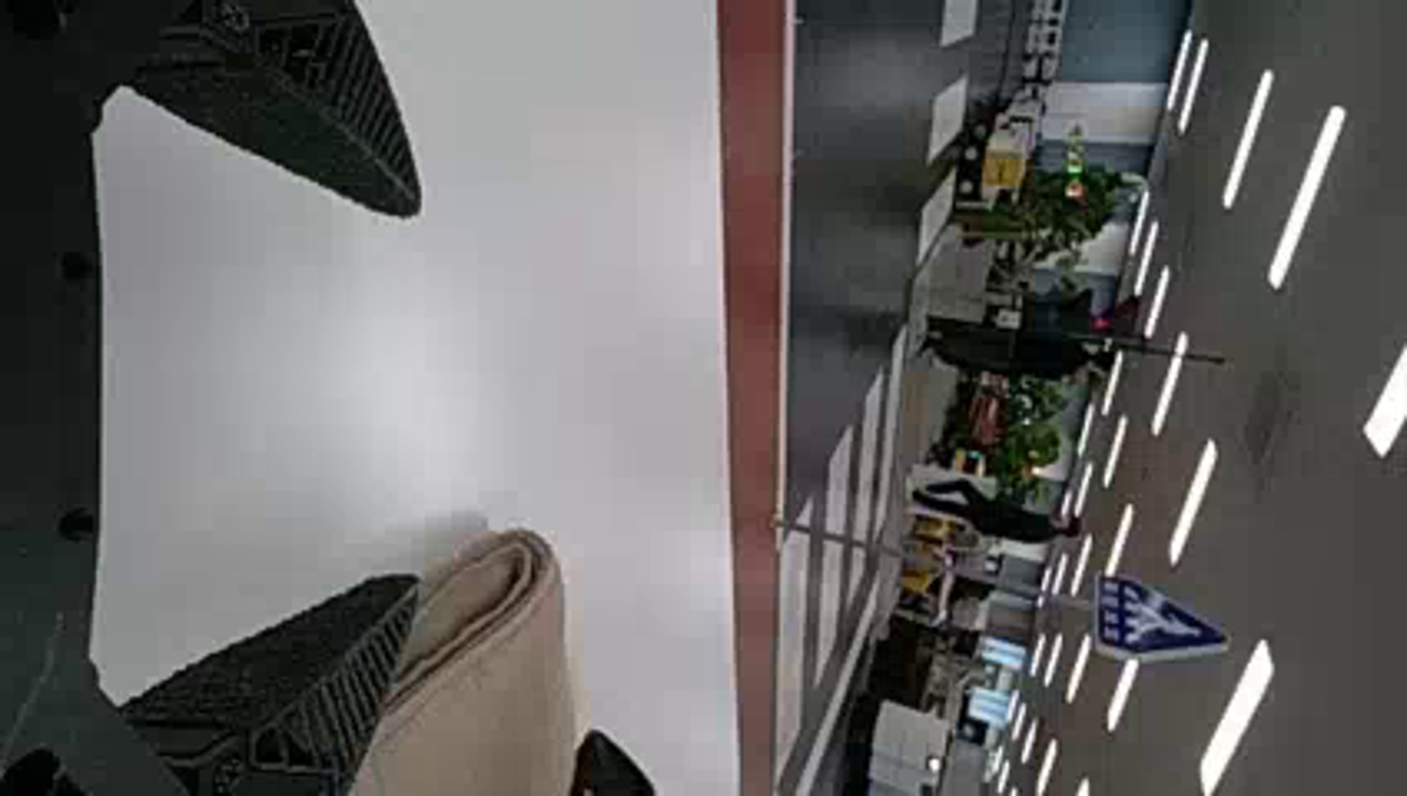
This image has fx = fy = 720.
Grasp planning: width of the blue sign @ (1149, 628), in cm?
43.6cm

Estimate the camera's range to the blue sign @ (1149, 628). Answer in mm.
2946mm

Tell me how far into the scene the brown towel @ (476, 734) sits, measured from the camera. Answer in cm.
34.2cm

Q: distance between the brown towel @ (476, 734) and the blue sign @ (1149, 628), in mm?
3354mm

